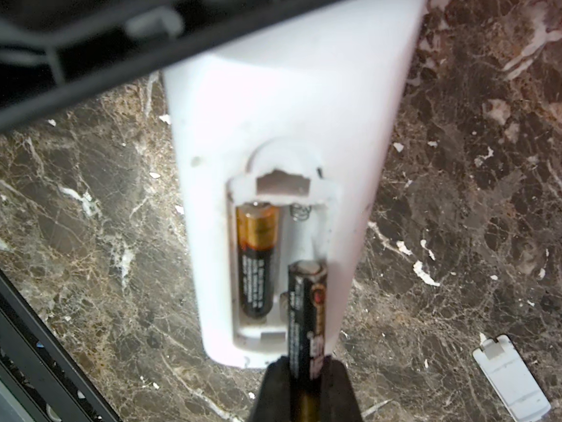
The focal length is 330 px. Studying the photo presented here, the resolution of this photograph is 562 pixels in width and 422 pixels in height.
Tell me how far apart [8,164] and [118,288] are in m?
0.107

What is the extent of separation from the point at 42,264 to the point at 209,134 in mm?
241

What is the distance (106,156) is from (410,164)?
195mm

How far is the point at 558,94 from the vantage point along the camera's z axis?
17.5cm

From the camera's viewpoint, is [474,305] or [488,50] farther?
[474,305]

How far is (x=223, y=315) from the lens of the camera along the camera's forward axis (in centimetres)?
10.1

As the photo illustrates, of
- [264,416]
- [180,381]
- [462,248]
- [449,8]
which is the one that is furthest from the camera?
[180,381]

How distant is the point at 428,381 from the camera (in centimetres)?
22.7

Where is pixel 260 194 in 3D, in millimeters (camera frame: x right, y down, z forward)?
(-4, -4, 76)

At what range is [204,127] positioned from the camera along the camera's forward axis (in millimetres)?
66

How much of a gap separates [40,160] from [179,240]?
0.105 meters

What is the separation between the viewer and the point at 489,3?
0.170 m

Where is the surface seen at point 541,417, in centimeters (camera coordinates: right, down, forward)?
(18.0, 13.3, 22.2)

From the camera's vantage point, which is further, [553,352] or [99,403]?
[99,403]

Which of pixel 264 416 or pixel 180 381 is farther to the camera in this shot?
pixel 180 381

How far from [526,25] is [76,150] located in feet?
0.924

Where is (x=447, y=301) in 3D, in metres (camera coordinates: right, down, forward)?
(0.110, 0.055, 0.213)

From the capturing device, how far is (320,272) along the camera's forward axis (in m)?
0.085

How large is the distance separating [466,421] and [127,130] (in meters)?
0.295

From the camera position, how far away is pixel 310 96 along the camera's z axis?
6.2 cm

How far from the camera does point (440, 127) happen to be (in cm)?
18.8

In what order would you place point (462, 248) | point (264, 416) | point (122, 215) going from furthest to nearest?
1. point (122, 215)
2. point (462, 248)
3. point (264, 416)

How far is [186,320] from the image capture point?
24.1 centimetres
